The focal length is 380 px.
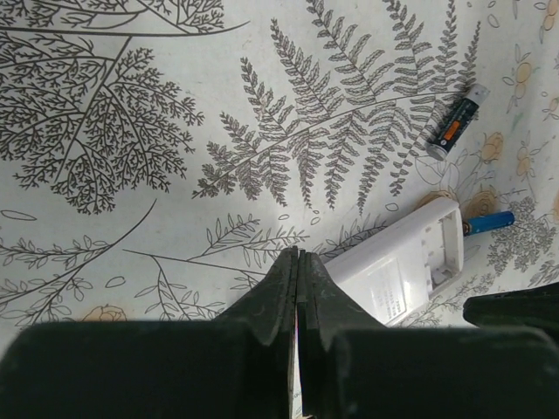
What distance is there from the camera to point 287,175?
16.1cm

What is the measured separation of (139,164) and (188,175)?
0.057ft

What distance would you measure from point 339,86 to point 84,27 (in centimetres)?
9.3

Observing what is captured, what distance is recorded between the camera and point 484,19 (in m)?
0.178

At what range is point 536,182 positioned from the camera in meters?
0.244

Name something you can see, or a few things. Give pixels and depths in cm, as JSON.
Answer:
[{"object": "remote", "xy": [403, 262], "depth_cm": 18.5}]

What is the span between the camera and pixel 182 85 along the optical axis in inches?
5.20

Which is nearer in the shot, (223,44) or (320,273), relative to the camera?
(320,273)

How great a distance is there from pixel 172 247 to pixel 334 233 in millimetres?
76

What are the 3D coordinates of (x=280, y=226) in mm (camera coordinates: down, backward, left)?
(8, -168, -1)

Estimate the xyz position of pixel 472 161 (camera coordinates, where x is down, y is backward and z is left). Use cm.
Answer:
(-2.7, -20.9, -11.2)

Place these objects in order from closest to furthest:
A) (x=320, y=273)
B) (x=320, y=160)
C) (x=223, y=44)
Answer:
(x=320, y=273) → (x=223, y=44) → (x=320, y=160)

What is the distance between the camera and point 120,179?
13.4 centimetres

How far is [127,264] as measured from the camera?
14.5cm

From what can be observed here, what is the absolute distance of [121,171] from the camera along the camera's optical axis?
13.3cm

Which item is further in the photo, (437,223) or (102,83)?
(437,223)

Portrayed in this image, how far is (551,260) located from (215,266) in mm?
283

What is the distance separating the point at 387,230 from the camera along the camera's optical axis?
189 mm
